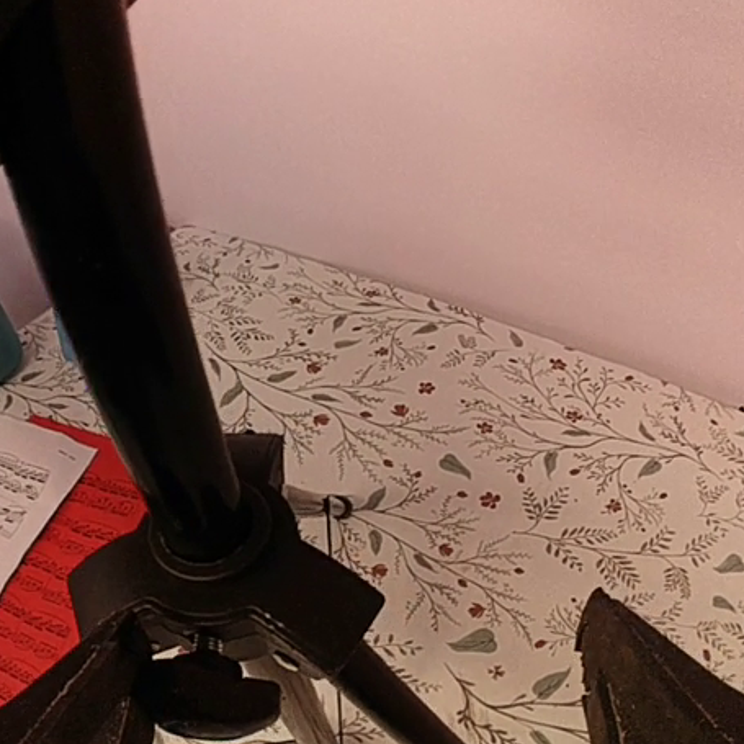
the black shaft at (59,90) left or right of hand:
left
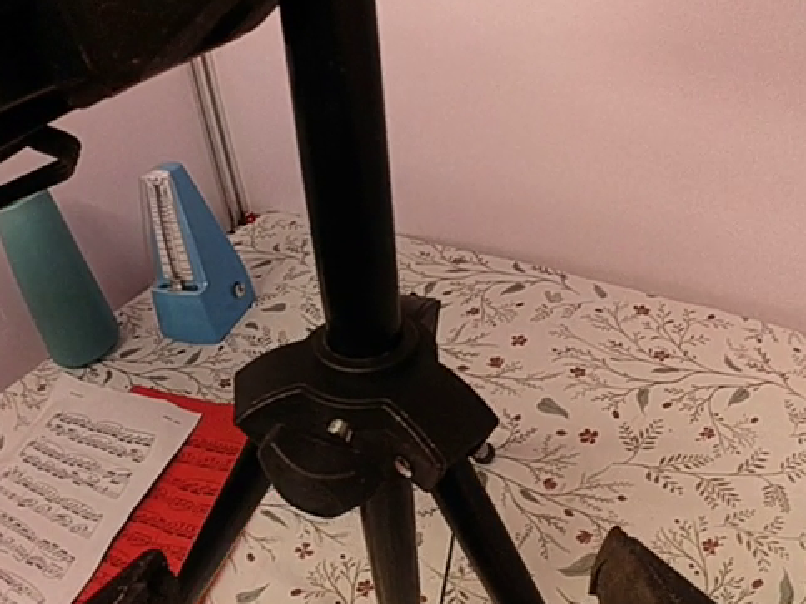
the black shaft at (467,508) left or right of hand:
right
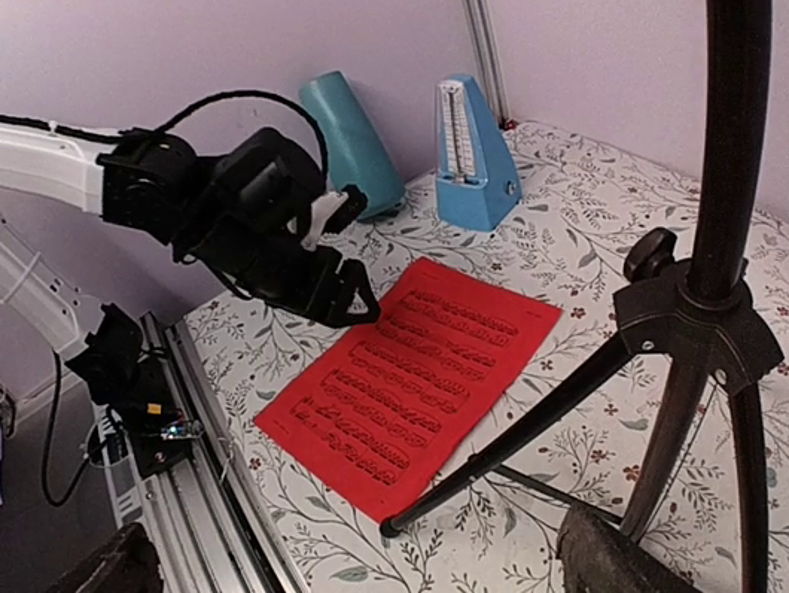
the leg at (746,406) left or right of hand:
right
